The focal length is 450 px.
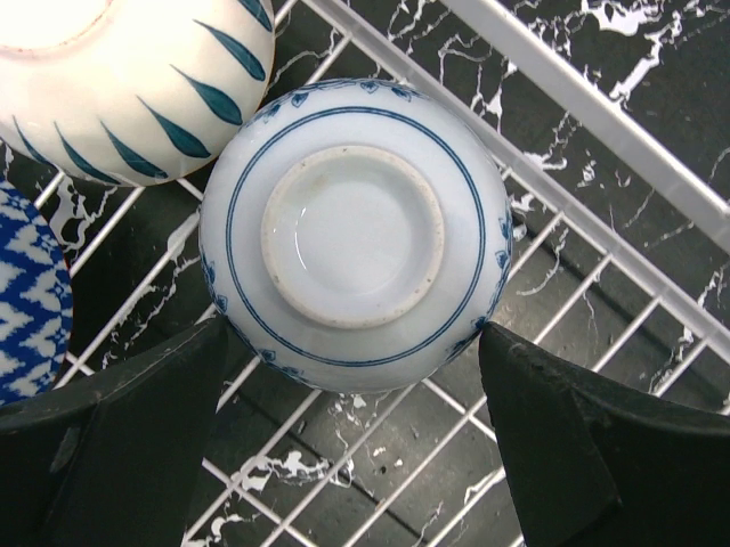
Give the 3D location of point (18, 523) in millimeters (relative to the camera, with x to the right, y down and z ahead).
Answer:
(-48, 35, 63)

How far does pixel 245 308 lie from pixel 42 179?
6.42 inches

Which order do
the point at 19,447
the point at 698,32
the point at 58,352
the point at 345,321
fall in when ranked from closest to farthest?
the point at 19,447
the point at 345,321
the point at 58,352
the point at 698,32

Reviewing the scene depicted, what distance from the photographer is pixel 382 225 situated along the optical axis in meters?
0.116

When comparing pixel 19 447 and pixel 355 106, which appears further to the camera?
pixel 355 106

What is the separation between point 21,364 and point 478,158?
0.166 m

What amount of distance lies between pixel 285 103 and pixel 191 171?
0.058m

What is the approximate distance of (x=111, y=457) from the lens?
81 mm

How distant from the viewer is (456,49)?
213 mm

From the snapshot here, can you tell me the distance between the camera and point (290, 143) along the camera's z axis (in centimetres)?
11.8

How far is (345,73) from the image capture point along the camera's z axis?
21.3 cm

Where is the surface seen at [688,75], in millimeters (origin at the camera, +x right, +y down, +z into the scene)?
(160, -97, 214)

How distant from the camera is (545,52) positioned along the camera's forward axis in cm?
21.3

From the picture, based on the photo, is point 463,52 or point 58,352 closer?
point 58,352

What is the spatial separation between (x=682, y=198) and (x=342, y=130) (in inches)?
7.55

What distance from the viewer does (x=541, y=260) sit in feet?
0.719

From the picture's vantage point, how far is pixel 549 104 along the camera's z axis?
0.704 ft

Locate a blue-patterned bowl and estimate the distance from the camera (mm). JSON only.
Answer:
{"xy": [21, 299], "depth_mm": 153}
